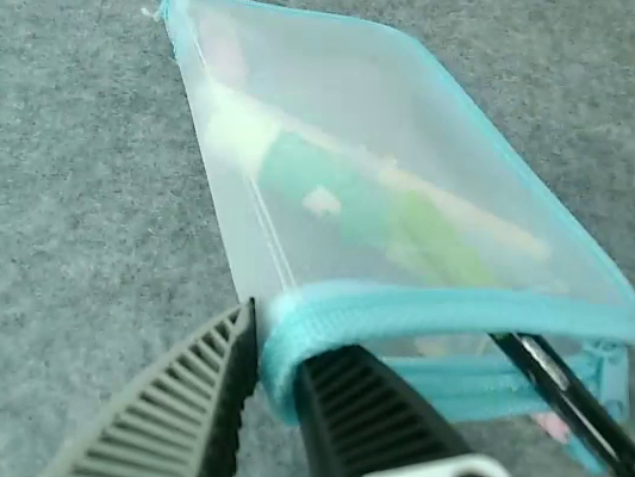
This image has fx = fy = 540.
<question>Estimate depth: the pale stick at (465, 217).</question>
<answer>Roughly 8 inches.</answer>
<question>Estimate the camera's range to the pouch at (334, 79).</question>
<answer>Roughly 9 inches.</answer>
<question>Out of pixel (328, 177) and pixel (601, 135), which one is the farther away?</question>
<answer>Pixel (601, 135).</answer>
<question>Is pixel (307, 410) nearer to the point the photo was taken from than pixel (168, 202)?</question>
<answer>Yes.</answer>
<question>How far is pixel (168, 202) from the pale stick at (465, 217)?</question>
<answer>Roughly 5 inches.</answer>
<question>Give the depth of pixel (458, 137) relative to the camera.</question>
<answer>Roughly 9 inches.</answer>
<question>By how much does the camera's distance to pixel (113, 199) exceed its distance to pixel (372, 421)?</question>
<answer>Roughly 5 inches.</answer>
